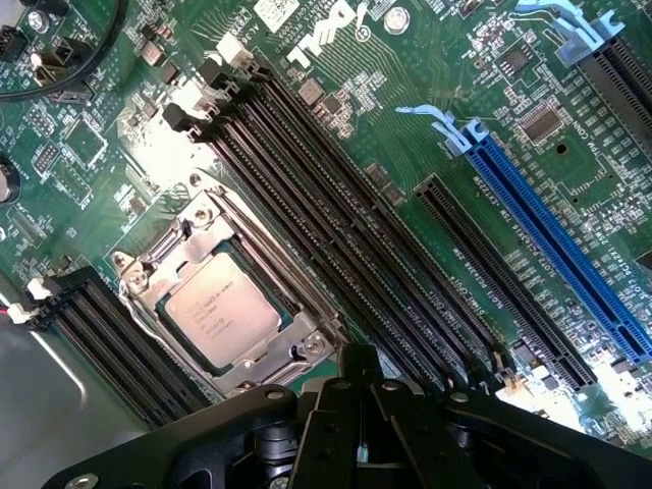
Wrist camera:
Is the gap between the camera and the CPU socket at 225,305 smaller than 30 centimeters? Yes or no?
Yes

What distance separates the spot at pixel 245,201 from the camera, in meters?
Approximately 0.159 meters

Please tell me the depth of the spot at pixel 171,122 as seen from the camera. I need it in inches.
Approximately 5.4 inches

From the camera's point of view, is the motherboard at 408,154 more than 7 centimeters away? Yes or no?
Yes

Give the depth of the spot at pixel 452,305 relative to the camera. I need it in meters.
Approximately 0.148 meters

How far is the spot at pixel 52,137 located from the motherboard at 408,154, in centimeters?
Approximately 15.3 centimeters

